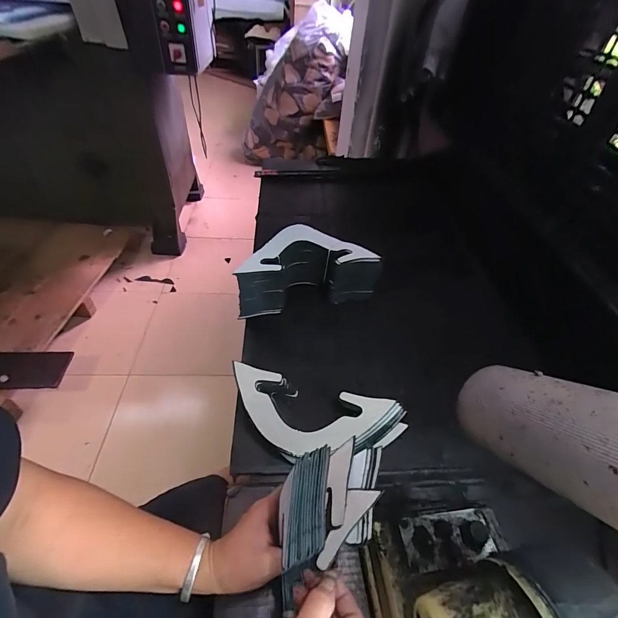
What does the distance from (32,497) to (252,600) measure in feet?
0.84

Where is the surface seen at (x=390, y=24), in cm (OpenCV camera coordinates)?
(25.5, -88.7, 106.9)

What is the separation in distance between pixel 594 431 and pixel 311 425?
1.249ft

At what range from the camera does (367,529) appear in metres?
0.33

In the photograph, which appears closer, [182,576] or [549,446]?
[549,446]

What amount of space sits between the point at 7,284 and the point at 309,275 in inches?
65.57

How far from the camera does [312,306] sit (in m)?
0.72

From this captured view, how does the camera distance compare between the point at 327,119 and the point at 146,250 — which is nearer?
the point at 146,250

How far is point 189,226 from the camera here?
233.5 cm

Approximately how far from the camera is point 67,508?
334 mm

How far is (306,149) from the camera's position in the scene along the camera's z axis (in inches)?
106.08

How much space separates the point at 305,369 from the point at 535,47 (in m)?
0.93

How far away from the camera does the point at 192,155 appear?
2.40 metres

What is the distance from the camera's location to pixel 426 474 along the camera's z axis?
1.608 feet

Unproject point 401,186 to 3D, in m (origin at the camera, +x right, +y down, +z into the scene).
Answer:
(0.307, -0.407, 1.140)

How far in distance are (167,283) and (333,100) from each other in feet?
5.65

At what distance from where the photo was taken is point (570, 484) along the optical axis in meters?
0.17

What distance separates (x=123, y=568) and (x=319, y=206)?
1.05 meters

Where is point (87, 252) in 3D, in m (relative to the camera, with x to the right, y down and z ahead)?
(-1.216, -0.309, 1.888)

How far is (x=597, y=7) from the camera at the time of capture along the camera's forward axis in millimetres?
802

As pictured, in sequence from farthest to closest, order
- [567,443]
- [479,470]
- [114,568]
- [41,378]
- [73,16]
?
[73,16] > [41,378] > [479,470] > [114,568] > [567,443]

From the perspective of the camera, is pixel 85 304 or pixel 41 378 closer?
pixel 41 378

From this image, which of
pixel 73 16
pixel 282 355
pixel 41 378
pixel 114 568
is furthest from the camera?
pixel 73 16
